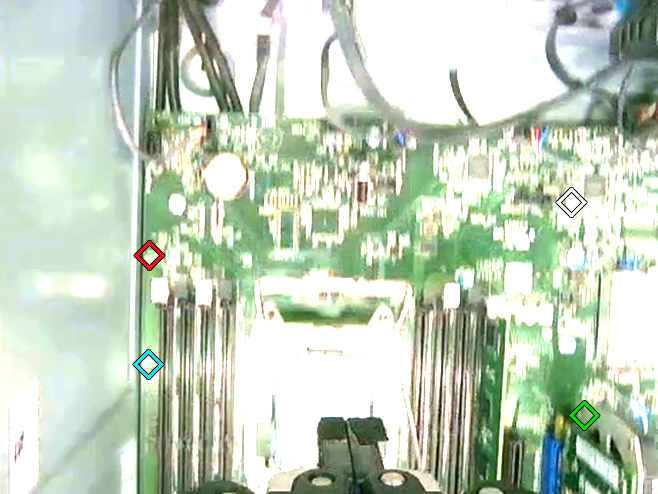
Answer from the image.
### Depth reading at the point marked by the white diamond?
28.3 centimetres

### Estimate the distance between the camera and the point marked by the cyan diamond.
28.2 centimetres

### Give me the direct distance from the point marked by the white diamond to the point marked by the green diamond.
10.1 centimetres

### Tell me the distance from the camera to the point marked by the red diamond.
27.8 centimetres

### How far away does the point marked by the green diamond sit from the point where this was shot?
26.4 centimetres

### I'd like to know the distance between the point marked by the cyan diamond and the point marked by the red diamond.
5.4 centimetres

